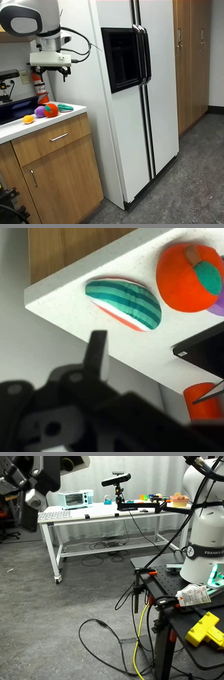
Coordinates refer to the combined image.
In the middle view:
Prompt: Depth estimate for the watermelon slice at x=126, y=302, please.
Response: Close to 43.4 cm.

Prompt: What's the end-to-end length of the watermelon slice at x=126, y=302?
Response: 10.7 cm end to end.

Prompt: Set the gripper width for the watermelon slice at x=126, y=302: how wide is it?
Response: Maybe 5.2 cm.

